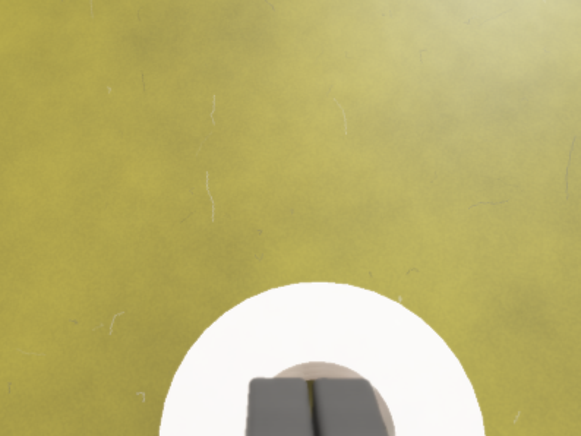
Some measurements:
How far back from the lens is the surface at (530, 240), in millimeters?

The depth is 198 mm.

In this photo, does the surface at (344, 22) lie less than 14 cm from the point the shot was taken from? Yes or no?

no

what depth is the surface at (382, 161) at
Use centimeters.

21.0 cm from the camera.

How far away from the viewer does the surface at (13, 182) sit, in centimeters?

Roughly 21.3 cm from the viewpoint.

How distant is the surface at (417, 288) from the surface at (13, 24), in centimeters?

It's about 14.8 cm.

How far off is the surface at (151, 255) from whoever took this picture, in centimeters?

Estimated at 20.2 cm.

